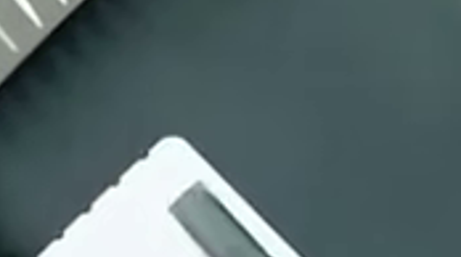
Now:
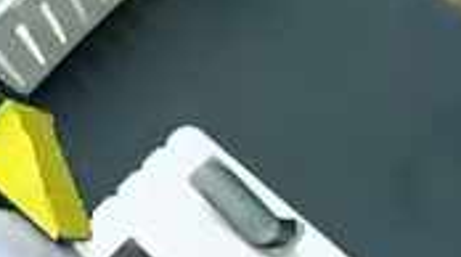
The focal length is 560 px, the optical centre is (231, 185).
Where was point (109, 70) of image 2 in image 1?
[90, 60]
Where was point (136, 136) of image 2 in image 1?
[115, 141]
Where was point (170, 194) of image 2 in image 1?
[149, 223]
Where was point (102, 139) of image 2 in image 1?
[77, 142]
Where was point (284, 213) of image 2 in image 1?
[277, 245]
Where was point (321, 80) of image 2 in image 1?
[330, 88]
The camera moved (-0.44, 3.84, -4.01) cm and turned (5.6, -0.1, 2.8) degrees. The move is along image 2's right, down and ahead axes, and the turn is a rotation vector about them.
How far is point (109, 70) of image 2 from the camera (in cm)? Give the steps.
Match in image 1: (90, 60)
Lens distortion: too large to triangulate
Depth by eye ≈ 36.1 cm
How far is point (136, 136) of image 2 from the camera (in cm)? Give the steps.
Match in image 1: (115, 141)
Lens distortion: small
With the camera's turn undone = (115, 141) rotated by (-5.6, 0.1, -2.8) degrees = (116, 201)
Disparity in y = 201 − 136 = 65 px
Pixels from centre = 201 − 185 = 16 px
Depth = (focal length × move down − pixels from centre × move ahead) ÷ disparity = (560 × 3.84 − 16 × (-4.01)) ÷ 65 = (2150.4 − (-64.16)) ÷ 65 = 2214.56 ÷ 65 = 34.1 cm
